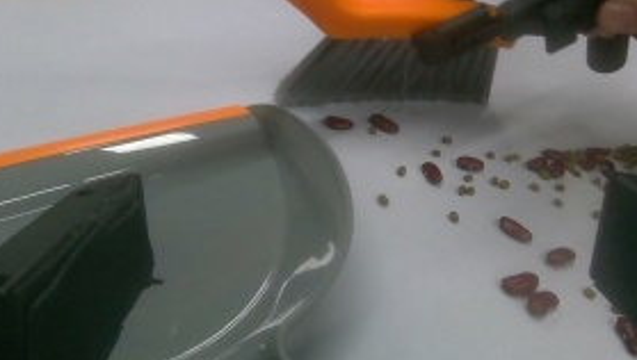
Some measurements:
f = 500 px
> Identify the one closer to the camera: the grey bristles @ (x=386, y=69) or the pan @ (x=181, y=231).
Should be the pan.
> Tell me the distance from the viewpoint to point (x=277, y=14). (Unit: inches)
It's about 15.2 inches away.
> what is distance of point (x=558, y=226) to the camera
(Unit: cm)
The camera is 24.7 centimeters from point (x=558, y=226).
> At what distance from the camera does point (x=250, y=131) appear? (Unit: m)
Looks like 0.254 meters.
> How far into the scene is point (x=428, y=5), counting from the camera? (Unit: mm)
That's 248 millimeters.
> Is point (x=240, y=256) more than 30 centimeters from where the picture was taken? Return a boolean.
false
